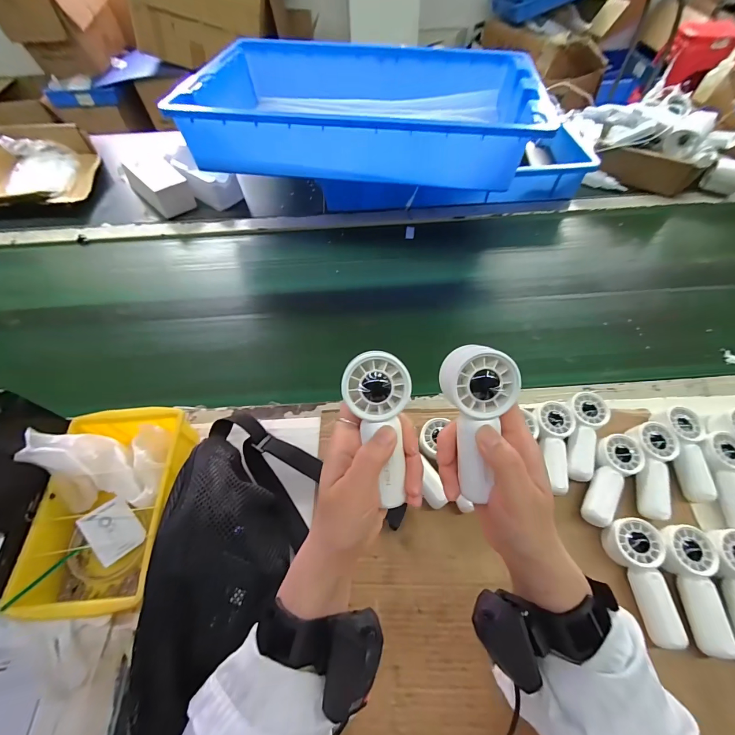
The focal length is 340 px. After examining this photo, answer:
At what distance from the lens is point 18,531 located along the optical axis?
338mm

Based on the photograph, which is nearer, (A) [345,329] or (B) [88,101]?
(A) [345,329]

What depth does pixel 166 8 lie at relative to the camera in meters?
1.600

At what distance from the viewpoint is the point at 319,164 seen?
2.054ft

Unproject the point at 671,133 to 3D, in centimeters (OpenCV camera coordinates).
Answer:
(59.1, -45.4, 66.9)

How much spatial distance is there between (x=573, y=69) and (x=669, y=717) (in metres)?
2.432

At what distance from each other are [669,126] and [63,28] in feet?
8.446

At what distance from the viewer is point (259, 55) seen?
31.01 inches

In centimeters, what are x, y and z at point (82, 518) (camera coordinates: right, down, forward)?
(-31.5, 16.7, 38.1)

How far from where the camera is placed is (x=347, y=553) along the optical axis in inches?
9.58

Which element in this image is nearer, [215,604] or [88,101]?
[215,604]

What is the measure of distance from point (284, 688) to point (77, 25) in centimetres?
275.9

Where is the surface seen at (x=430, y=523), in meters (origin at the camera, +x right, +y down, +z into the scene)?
(0.072, 0.179, 0.393)

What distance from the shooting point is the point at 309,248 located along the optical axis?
0.688 metres

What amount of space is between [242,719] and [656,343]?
0.665 m

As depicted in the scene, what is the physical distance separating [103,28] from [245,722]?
291.8 cm

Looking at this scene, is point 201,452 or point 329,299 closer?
point 201,452

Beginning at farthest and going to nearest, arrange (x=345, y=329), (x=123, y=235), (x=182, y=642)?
(x=123, y=235) > (x=345, y=329) > (x=182, y=642)

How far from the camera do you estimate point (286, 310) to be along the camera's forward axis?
637mm

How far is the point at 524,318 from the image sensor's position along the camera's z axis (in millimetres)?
580

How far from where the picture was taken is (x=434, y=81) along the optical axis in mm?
801

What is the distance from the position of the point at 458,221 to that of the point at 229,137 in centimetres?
44.8

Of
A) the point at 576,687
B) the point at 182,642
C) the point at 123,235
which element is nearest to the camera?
the point at 576,687
